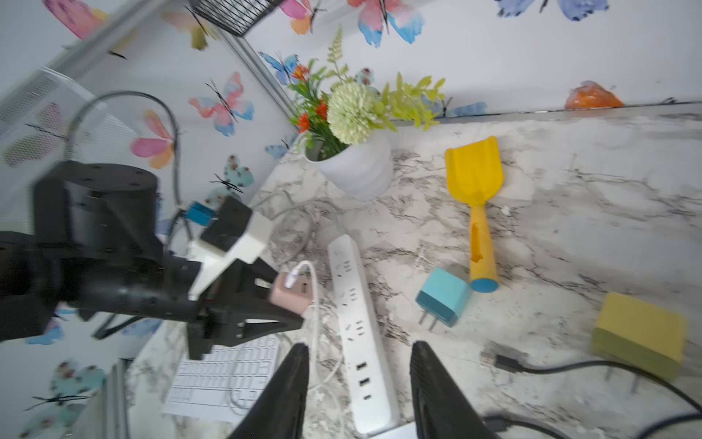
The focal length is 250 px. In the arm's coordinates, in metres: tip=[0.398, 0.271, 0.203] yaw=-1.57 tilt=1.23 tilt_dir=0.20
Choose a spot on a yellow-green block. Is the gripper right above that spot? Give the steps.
Yellow-green block: at (641, 334)
Where the gripper would land: (459, 410)
Gap right in the picture ≈ 0.140 m
Gap up in the picture ≈ 0.033 m
Picture right, in the arm's axes = (cos(yaw), sin(yaw)) = (cos(-1.57), sin(-1.57)) = (0.001, -1.000)
Picture up, in the arm's axes = (-sin(yaw), cos(yaw)) = (1.000, 0.001)
Move = gap right × picture right + gap up × picture up = 0.140 × (0.001, -1.000) + 0.033 × (1.000, 0.001) = (0.033, -0.140) m
Goal = tip + move = (0.398, 0.271) + (0.033, -0.140) = (0.431, 0.131) m
Distance to move = √(0.033² + (-0.140)²) = 0.144 m
Lined up (within 0.02 m)? 0.144 ≥ 0.02, so no
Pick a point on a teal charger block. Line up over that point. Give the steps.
Teal charger block: at (442, 296)
Where the gripper would land: (459, 410)
Gap right in the picture ≈ 0.011 m (measured parallel to the ground, though from here the point appears left of the landing spot)
Gap up in the picture ≈ 0.088 m
Picture right, in the arm's axes = (cos(yaw), sin(yaw)) = (cos(-1.57), sin(-1.57)) = (0.001, -1.000)
Picture up, in the arm's axes = (-sin(yaw), cos(yaw)) = (1.000, 0.001)
Move = gap right × picture right + gap up × picture up = 0.011 × (0.001, -1.000) + 0.088 × (1.000, 0.001) = (0.088, -0.011) m
Goal = tip + move = (0.398, 0.271) + (0.088, -0.011) = (0.486, 0.260) m
Distance to move = √(0.088² + (-0.011)²) = 0.089 m
Lined up already (within 0.02 m)? 0.089 ≥ 0.02, so no
